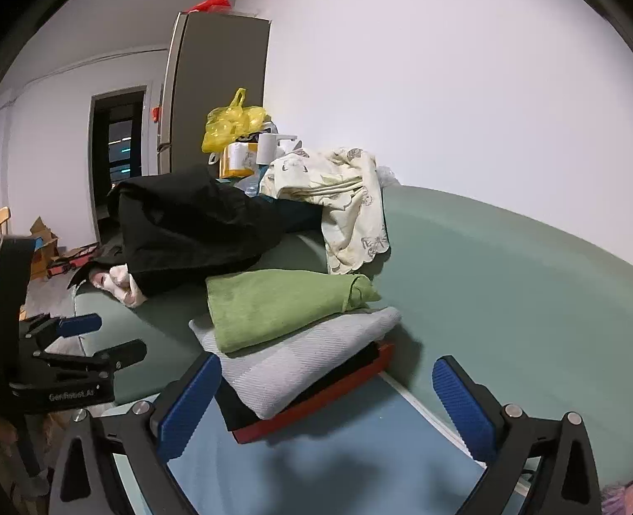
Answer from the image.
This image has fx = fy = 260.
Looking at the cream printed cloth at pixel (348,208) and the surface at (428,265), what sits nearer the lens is the surface at (428,265).
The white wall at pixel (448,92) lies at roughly 18.1 in from the camera.
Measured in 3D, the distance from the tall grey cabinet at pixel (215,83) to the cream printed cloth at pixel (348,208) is 40.2 in.
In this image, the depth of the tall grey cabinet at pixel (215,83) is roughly 38.7 in.
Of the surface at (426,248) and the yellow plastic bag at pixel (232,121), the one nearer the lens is the surface at (426,248).
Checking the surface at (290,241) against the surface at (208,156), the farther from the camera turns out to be the surface at (208,156).
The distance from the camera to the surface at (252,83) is 42.9 in.
